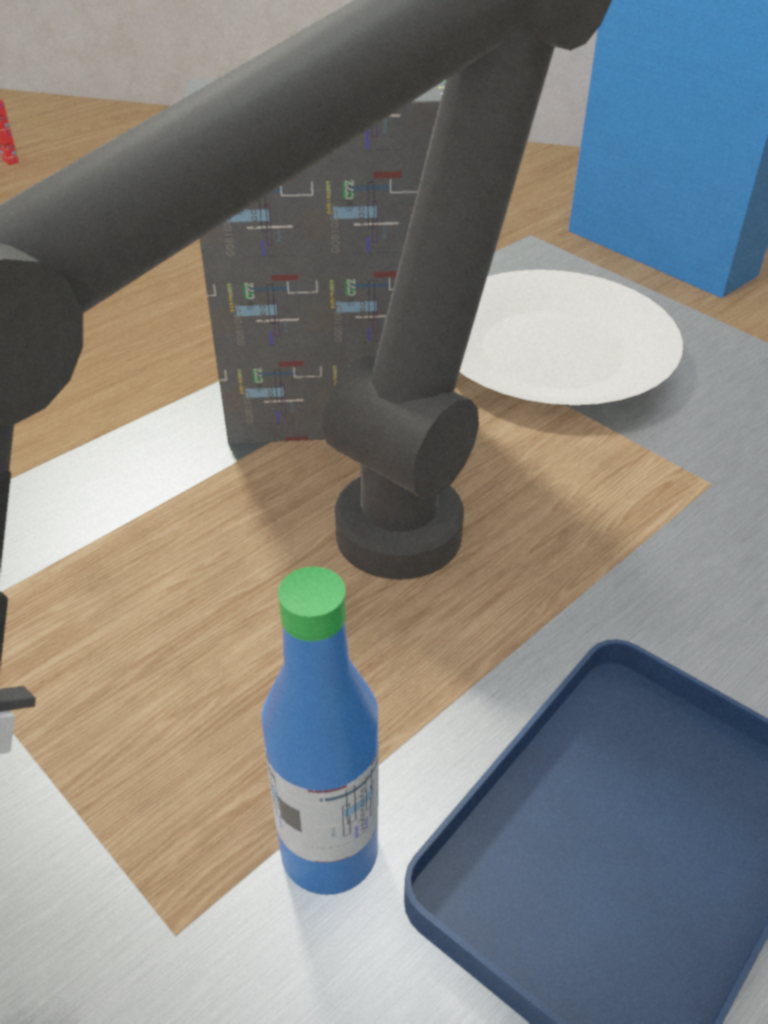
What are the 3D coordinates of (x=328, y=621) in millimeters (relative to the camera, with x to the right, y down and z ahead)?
(-24, 48, 417)

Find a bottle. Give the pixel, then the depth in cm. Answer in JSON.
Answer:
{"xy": [321, 742], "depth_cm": 45.8}

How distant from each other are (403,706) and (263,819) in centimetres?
12.3

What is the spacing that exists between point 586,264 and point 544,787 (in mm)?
709

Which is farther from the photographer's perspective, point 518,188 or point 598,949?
point 518,188

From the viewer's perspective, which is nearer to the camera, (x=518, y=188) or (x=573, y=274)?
(x=573, y=274)

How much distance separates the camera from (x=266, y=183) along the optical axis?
487 millimetres

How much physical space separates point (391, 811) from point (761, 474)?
1.528 ft

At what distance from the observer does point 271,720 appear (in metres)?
0.469

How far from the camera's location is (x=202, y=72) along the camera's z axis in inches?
142.39

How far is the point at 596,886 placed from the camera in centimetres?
55.9

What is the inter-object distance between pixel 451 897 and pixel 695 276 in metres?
2.463

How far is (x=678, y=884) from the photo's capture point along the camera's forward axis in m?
0.560

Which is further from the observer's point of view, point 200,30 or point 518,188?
point 200,30

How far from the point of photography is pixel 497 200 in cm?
60.9

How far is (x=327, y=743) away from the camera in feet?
1.506

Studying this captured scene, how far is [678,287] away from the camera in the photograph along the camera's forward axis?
270.6 cm

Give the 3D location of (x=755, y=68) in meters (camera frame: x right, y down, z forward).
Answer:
(0.899, -1.073, 2.294)
